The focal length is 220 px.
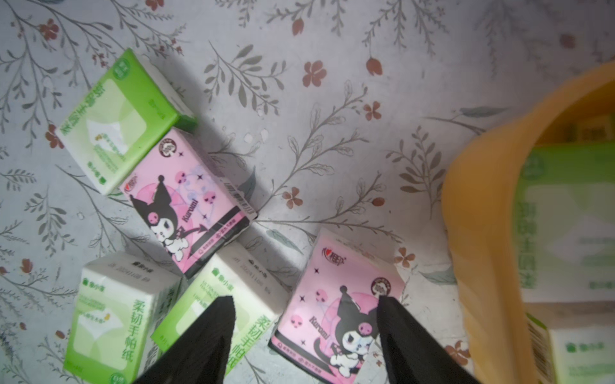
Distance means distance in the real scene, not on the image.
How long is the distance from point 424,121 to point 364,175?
0.161 feet

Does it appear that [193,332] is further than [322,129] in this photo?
No

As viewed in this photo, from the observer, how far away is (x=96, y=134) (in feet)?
0.445

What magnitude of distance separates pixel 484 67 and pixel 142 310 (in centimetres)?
25.9

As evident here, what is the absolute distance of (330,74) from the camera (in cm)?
14.5

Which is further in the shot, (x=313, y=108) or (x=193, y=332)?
(x=313, y=108)

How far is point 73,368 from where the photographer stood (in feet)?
0.476

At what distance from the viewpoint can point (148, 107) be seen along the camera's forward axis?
13.1 cm

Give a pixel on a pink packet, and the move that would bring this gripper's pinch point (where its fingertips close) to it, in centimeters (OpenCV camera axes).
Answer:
(335, 308), offset (1.7, 1.5, 3.0)

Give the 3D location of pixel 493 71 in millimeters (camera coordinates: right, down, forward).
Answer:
(117, -68, 133)

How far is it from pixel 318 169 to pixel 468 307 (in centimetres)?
11.8

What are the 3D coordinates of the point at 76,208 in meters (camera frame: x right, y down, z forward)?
(-0.183, 0.015, 0.172)

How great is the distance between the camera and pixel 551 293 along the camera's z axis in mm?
105

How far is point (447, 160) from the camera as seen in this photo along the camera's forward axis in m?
0.138

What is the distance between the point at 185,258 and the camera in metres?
0.133

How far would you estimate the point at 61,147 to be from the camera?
172mm

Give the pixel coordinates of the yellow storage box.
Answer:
(482,233)

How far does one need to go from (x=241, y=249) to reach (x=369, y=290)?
3.45 inches

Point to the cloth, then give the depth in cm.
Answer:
(333, 100), 14.5 cm

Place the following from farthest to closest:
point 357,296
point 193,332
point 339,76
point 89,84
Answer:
point 89,84
point 339,76
point 357,296
point 193,332
